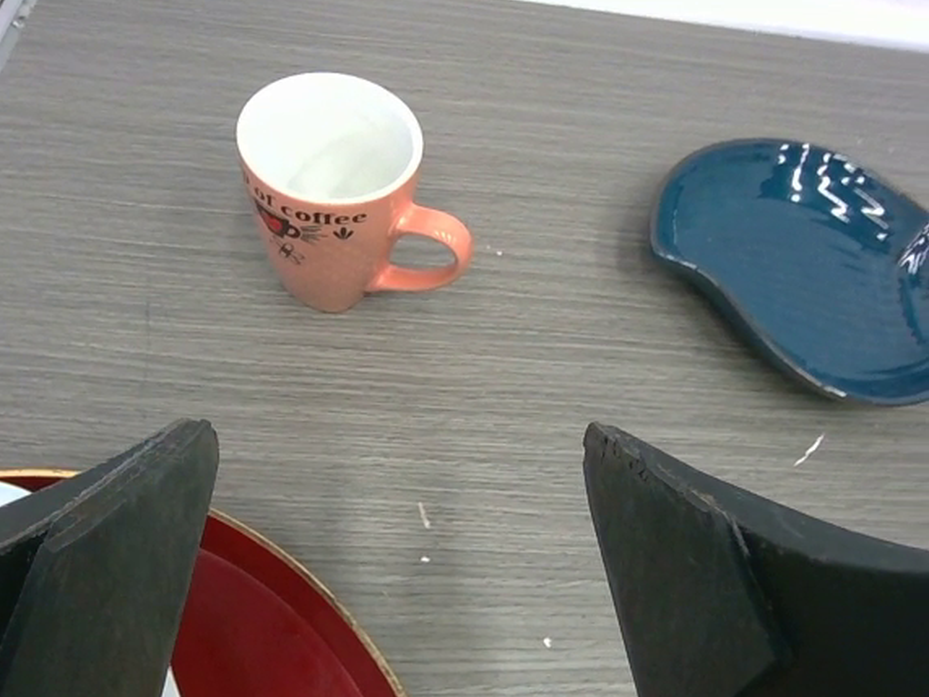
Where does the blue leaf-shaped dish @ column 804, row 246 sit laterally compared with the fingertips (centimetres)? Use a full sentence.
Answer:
With respect to the gripper tips, the lateral displacement of the blue leaf-shaped dish is 21.6 centimeters right.
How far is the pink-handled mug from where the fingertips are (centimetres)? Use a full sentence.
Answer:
From the end effector fingertips to the pink-handled mug it is 14.6 centimeters.
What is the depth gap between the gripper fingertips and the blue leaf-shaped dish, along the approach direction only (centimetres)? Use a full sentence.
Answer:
The gripper's remaining advance to be level with the blue leaf-shaped dish is 18.3 centimeters.
